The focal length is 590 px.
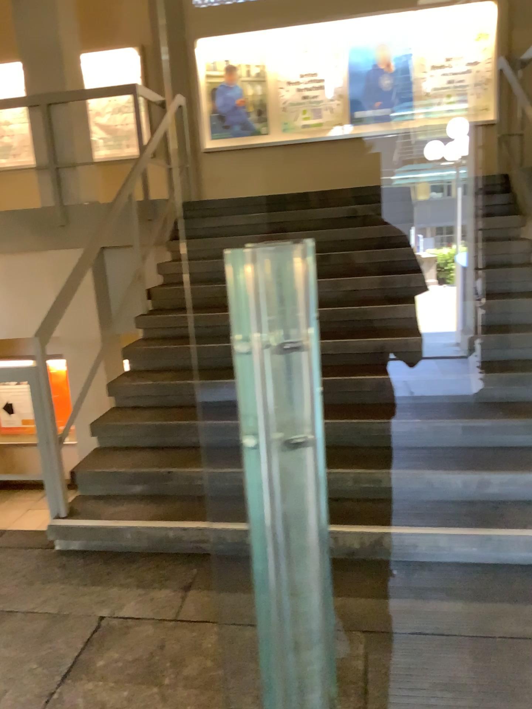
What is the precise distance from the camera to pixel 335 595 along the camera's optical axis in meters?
2.41

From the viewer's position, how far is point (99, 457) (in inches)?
131

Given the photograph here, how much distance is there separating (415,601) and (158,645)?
1042 mm

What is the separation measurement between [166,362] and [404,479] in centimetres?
171

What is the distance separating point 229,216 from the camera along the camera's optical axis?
4918 millimetres

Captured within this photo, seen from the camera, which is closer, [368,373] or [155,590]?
[368,373]

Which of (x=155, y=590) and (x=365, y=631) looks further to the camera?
(x=155, y=590)

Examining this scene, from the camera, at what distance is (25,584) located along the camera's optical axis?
8.87 feet

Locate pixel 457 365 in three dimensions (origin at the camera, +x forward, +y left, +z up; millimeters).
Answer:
(3465, -1135, -111)

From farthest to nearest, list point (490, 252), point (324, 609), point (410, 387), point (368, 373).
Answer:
point (490, 252) > point (410, 387) > point (368, 373) > point (324, 609)

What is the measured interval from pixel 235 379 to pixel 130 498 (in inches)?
86.9

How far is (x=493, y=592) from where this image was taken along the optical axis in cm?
243

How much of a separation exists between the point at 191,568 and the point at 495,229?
3.32 m

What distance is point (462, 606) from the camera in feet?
7.73

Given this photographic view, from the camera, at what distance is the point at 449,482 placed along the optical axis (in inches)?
114

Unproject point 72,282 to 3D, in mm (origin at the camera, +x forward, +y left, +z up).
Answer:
(3145, 1032, 344)

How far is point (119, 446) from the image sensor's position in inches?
135

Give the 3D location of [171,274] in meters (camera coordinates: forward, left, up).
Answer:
(4.55, 0.72, 0.56)

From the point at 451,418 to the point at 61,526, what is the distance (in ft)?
6.86

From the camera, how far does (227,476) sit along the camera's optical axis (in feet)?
9.90

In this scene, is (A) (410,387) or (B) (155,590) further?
(A) (410,387)

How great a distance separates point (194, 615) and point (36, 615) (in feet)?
2.23

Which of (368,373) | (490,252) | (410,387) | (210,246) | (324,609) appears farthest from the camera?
(210,246)
